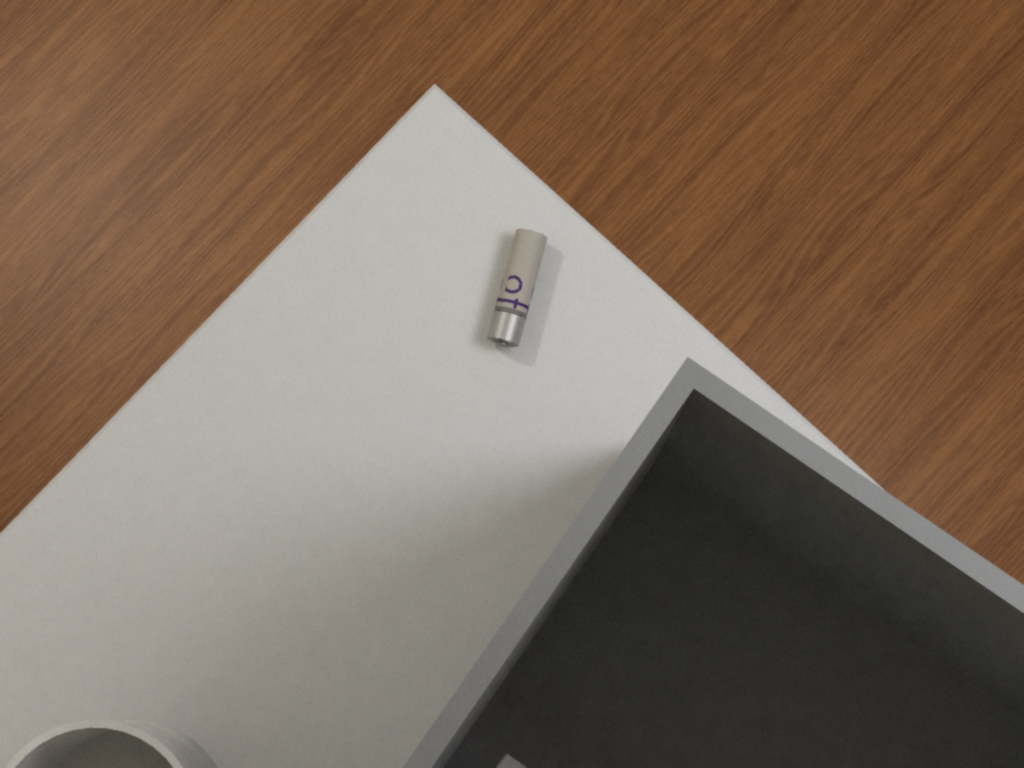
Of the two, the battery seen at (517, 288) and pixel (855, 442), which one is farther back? Pixel (855, 442) is deeper.
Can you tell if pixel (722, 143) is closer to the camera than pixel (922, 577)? No.
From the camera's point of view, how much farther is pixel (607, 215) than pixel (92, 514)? Estimated 26.2 inches.
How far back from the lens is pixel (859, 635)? I'd say 36.8 inches.
